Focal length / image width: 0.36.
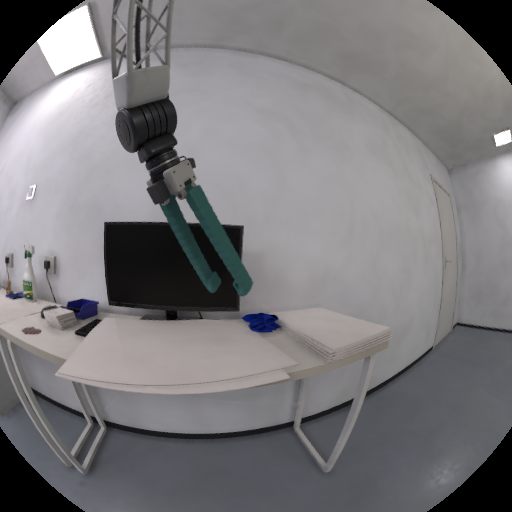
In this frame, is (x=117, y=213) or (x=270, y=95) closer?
(x=117, y=213)

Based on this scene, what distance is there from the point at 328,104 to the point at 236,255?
1.341 meters

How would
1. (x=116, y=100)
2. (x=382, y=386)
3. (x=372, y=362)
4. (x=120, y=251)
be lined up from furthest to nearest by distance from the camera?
(x=382, y=386) → (x=120, y=251) → (x=372, y=362) → (x=116, y=100)

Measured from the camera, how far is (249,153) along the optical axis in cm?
77.1

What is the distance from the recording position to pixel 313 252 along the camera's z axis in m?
0.827

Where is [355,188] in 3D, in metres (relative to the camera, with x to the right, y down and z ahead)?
(0.583, -0.395, 0.930)

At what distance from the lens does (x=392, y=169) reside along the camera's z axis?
1.076m

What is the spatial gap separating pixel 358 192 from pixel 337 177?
0.168 meters

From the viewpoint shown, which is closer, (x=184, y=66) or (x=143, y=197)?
(x=143, y=197)

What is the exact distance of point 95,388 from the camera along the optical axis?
1.666ft

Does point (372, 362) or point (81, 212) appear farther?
point (81, 212)

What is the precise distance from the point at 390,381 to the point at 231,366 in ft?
5.130

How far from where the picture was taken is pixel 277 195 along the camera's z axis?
79.5cm

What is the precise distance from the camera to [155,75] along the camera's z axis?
0.151 m

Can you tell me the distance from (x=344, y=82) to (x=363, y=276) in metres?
1.695

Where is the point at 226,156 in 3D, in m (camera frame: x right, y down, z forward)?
(-0.132, -0.446, 0.743)

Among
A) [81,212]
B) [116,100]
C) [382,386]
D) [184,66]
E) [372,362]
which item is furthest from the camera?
[382,386]

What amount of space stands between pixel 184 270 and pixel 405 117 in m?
2.542

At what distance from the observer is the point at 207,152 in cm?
72.1

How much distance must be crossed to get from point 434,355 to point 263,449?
1.949m

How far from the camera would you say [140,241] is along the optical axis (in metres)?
0.534

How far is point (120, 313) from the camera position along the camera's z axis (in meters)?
0.596

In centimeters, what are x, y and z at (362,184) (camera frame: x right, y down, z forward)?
(65.4, -43.9, 95.1)
